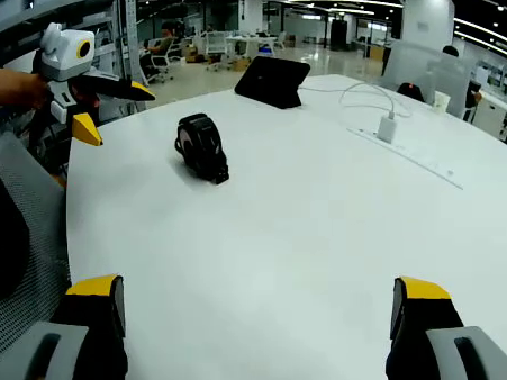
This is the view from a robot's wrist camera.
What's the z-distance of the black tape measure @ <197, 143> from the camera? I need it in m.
0.329 m.
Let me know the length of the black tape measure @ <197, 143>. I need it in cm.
10.0 cm.
